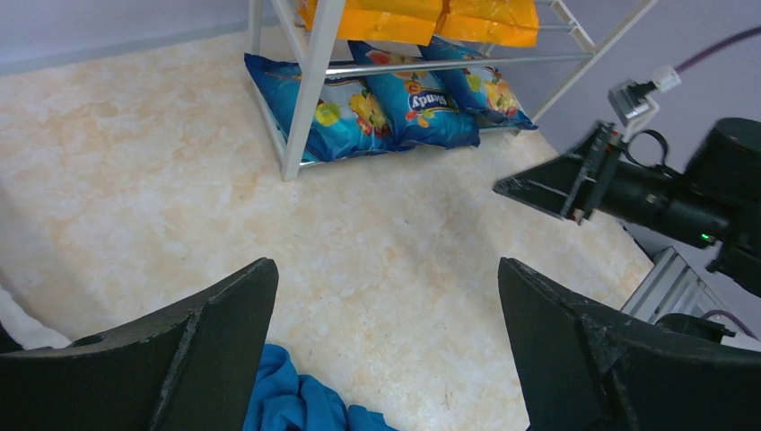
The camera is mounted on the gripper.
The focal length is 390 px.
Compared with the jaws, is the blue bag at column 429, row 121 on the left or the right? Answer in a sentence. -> It's right for the blue bag at column 429, row 121.
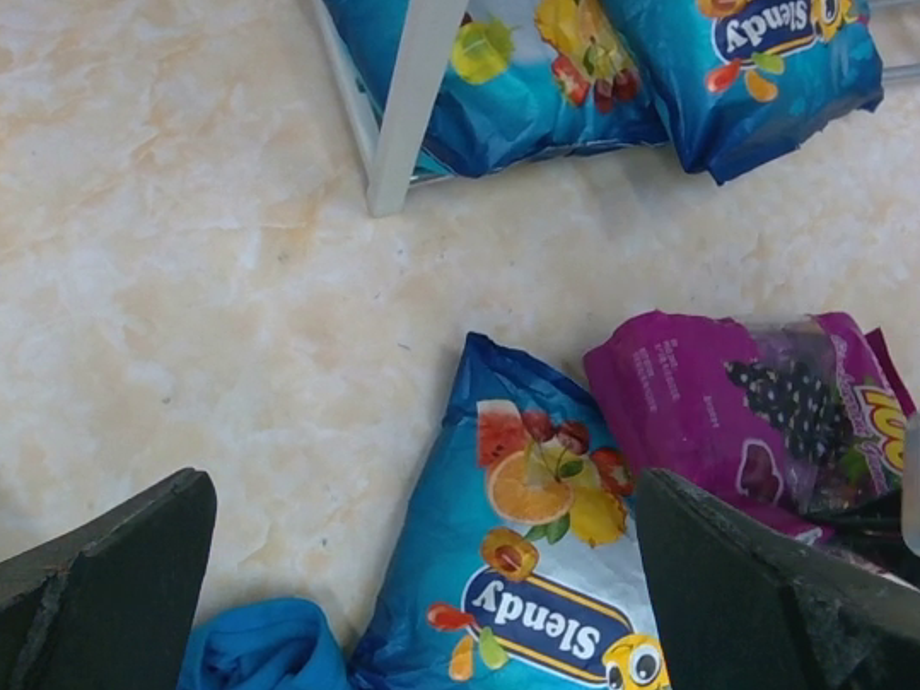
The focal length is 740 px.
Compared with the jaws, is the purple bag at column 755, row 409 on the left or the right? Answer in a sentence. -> It's right for the purple bag at column 755, row 409.
